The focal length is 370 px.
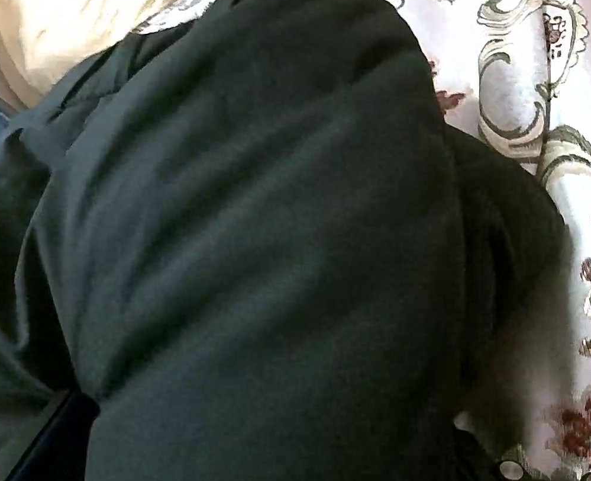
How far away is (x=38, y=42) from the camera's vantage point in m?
0.919

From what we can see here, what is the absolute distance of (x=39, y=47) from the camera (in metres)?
0.923

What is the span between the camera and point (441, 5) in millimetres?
211

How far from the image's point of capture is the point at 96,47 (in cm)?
93.5

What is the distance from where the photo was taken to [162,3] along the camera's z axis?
843 millimetres

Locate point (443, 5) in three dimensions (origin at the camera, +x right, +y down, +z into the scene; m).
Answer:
(0.113, -0.171, 0.208)

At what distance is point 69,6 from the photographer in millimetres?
881

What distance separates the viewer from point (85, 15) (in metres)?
0.892

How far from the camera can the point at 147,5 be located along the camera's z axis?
852mm

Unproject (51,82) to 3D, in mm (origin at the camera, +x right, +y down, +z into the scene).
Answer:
(-835, -607, 1009)

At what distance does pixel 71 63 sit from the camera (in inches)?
37.62
